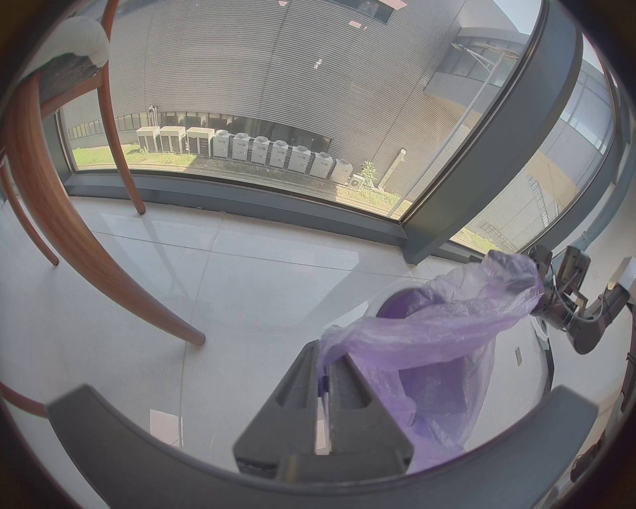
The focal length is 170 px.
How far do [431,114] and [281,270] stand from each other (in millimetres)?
595

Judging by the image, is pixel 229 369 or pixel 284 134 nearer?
pixel 229 369

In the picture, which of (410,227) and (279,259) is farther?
(410,227)

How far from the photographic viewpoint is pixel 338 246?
0.537 metres

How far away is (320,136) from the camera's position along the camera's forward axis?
415 millimetres

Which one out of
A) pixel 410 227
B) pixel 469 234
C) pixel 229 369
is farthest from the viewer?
pixel 469 234

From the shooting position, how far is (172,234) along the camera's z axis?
1.182 ft

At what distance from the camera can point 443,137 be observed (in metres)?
0.386

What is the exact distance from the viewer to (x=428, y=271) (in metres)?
0.639

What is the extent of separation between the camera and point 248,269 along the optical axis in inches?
15.33

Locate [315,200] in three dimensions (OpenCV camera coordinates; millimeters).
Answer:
(-10, -174, 545)

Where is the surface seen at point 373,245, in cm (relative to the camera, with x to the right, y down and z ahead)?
(19.8, -3.3, 59.7)

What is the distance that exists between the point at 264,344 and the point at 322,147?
51.1 centimetres

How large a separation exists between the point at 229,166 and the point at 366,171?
0.422 metres

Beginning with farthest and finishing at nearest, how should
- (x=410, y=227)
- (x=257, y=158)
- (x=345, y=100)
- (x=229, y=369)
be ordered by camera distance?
(x=410, y=227) → (x=257, y=158) → (x=345, y=100) → (x=229, y=369)

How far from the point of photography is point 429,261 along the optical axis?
0.686 meters

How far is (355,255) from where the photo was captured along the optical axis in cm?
53.8

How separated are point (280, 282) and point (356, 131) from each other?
448 millimetres

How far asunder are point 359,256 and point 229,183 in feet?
1.514

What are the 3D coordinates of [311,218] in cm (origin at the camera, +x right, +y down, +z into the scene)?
(-2.1, -10.8, 50.9)

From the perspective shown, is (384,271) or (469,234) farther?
(469,234)

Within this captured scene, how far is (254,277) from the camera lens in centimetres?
38.5

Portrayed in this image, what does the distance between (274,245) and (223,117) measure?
377mm
